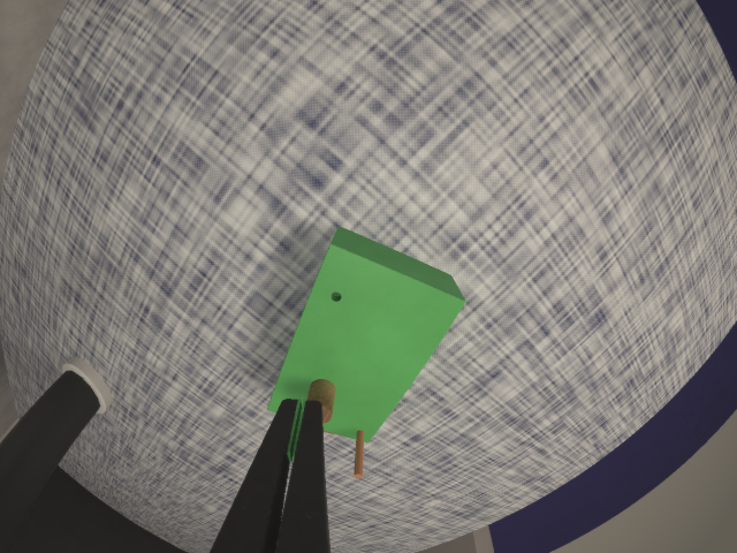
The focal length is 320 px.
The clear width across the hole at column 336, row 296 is 0.7 cm.
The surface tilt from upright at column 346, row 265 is 90°.
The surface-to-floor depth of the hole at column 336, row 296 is 0.7 cm.
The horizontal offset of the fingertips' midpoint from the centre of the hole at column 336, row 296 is 0.8 cm.
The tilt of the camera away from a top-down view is 23°.
